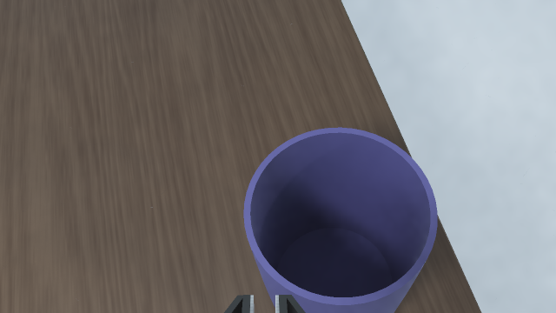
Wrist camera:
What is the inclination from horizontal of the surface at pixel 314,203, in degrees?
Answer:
89°.
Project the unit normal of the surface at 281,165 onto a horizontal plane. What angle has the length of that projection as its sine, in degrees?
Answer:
90°.
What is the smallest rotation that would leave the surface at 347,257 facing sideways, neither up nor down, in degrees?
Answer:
90°.
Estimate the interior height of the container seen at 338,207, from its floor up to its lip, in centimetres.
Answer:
15.2 cm.
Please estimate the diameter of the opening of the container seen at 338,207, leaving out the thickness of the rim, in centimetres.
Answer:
10.3 cm.
